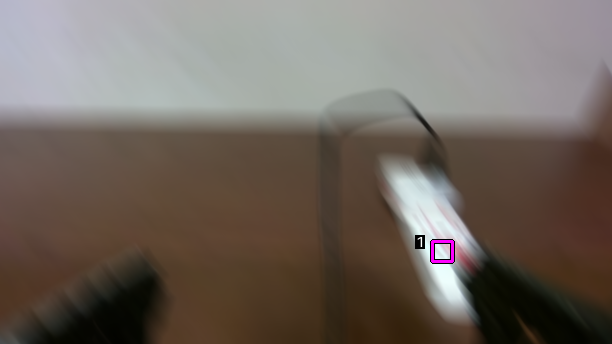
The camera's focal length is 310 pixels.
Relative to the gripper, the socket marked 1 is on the right.
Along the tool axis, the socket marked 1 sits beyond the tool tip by 16.6 cm.
